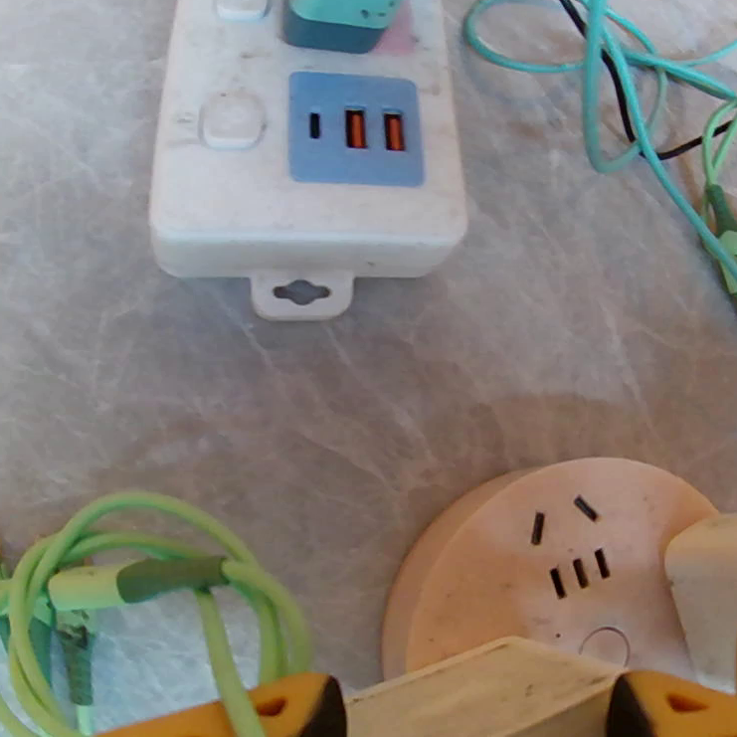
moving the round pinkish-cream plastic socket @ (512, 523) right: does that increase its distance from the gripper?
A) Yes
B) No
A)
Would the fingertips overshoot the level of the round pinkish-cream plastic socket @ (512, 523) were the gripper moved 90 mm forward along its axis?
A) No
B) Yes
B)
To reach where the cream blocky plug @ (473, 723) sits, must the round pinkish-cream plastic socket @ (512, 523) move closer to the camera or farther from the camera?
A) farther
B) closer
B)
